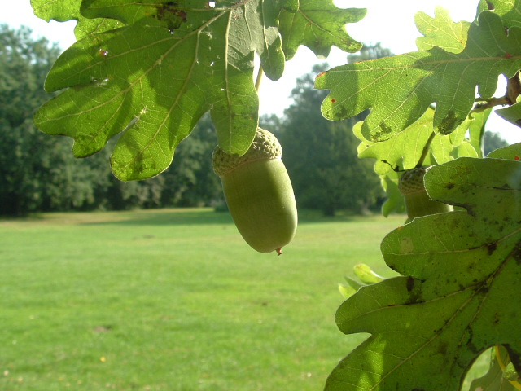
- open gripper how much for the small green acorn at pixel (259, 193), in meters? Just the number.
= 0.017
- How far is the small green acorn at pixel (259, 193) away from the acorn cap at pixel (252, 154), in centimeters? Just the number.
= 1.0
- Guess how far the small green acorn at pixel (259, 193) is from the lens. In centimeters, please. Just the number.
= 20.5
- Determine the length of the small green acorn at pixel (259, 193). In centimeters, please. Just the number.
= 3.2
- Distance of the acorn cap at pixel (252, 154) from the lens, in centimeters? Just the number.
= 20.7
